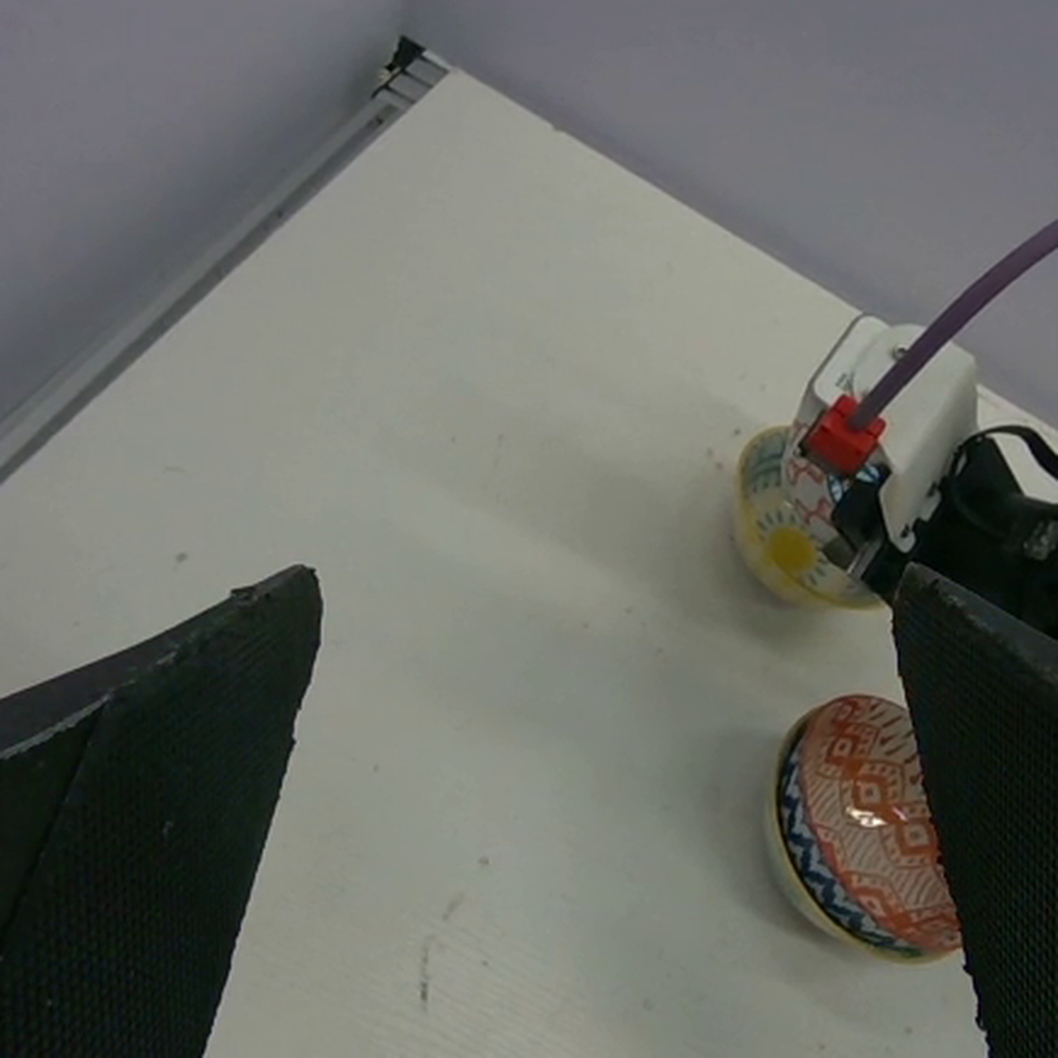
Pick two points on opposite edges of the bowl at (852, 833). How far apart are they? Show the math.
Actual size ≈ 10.5 cm
Edge pixels: (820, 708), (878, 954)
Size in pixels = √((878 - 820)² + (954 - 708)²) = 253 px
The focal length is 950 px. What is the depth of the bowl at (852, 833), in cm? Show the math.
Depth = focal length · actual size / size in pixels = 950 · 10.5 / 253 = 39.4 cm
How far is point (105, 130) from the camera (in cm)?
44.2
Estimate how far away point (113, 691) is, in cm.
9.8
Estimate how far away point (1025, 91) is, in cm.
64.7
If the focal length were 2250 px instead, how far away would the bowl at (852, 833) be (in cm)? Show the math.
Depth = focal length · actual size / size in pixels = 2250 · 10.5 / 253 = 93.4 cm
